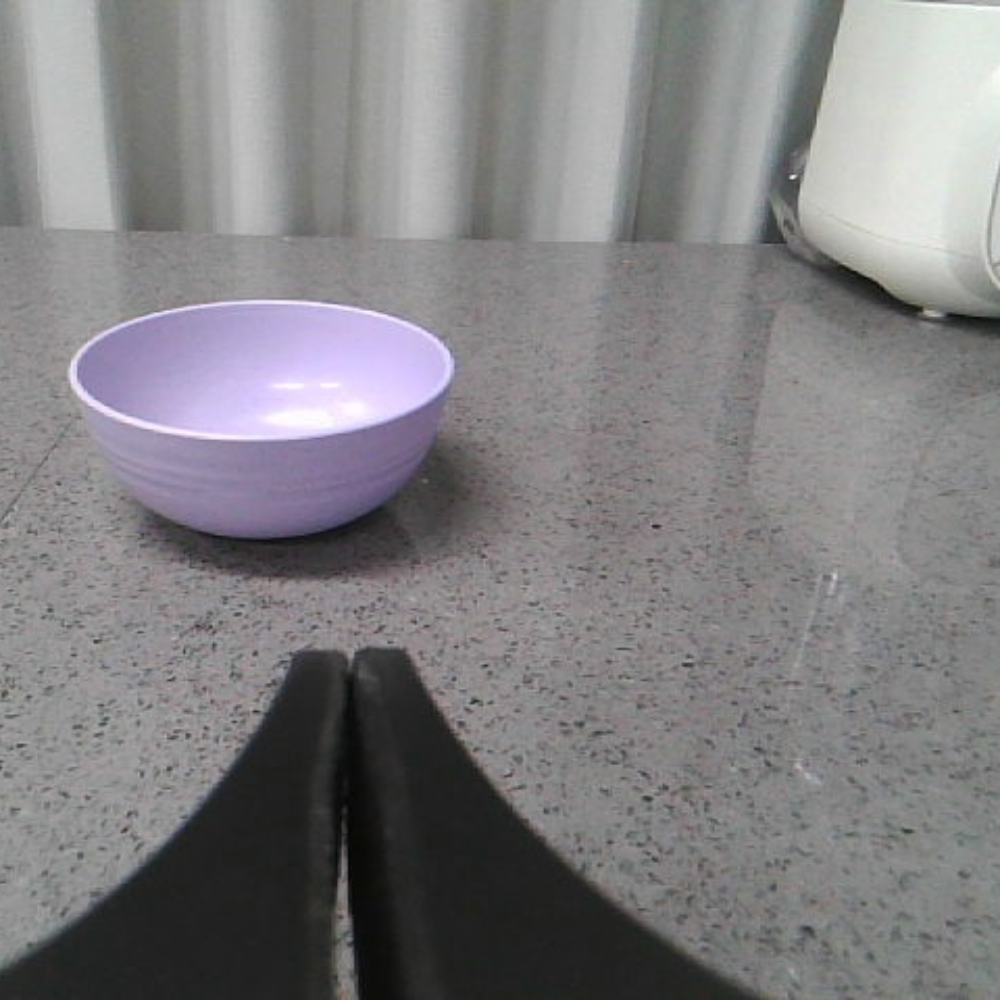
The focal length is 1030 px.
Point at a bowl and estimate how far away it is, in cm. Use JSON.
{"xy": [259, 413], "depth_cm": 42.3}
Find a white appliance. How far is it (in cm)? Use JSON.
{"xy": [917, 146], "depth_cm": 55.6}
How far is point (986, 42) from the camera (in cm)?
51.6
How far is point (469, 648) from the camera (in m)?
0.313
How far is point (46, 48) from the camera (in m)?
0.728
